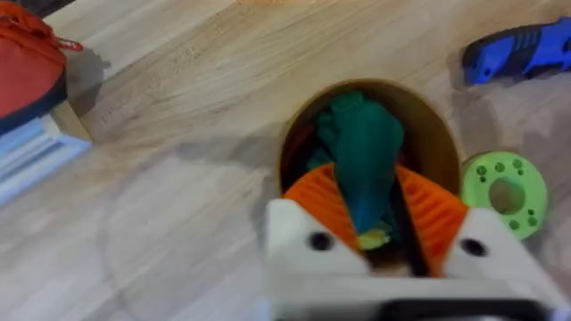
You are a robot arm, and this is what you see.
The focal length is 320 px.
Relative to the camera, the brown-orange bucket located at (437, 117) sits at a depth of 9.6 in.
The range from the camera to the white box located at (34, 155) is 11.5 in.
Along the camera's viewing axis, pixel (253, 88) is 13.1 in out.
